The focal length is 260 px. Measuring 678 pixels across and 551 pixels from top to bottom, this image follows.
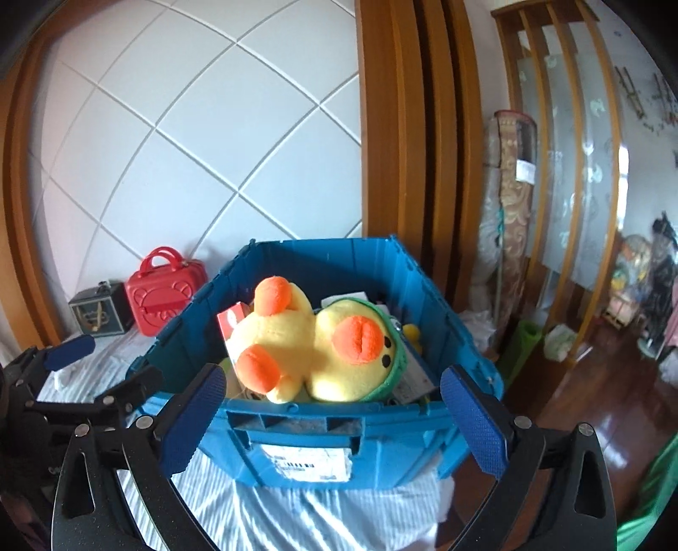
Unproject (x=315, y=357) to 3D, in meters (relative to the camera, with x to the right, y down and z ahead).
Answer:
(-0.016, 0.061, 0.229)

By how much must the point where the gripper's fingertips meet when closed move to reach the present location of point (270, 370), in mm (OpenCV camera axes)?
(-51, 27, 65)

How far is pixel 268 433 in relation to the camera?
213mm

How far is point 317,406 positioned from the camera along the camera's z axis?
209 millimetres

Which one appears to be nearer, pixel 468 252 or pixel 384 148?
pixel 384 148

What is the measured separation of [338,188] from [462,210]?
0.482m

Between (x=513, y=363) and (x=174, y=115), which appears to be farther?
(x=513, y=363)

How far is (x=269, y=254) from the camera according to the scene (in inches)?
28.20

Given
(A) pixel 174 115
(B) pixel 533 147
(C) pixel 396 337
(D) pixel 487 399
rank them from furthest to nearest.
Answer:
(B) pixel 533 147 > (A) pixel 174 115 > (C) pixel 396 337 > (D) pixel 487 399

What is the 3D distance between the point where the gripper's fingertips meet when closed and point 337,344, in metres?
0.095

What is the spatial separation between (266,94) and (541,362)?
5.419ft

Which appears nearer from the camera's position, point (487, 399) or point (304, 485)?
point (487, 399)

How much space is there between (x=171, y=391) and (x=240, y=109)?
0.847 metres

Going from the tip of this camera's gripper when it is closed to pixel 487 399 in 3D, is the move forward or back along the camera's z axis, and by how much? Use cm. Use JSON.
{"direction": "back", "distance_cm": 4.8}

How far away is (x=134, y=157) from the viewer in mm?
630

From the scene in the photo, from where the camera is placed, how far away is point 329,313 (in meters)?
0.249

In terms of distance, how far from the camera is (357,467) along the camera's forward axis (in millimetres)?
284

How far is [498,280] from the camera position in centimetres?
101.9

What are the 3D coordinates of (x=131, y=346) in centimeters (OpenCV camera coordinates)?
(-71.4, 20.3, 70.4)

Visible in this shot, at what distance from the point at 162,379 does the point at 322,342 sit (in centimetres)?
14.1

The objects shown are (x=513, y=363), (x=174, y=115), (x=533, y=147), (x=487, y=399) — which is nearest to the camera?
(x=487, y=399)

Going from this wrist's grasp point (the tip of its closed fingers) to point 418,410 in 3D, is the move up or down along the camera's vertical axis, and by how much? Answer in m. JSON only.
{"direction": "down", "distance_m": 0.068}

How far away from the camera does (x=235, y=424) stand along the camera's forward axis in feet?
0.698

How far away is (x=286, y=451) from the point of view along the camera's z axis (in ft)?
0.852

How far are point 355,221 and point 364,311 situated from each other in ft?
2.483

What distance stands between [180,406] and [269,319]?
6.30 inches

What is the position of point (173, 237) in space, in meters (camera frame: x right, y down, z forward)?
(-0.579, -0.187, 0.798)
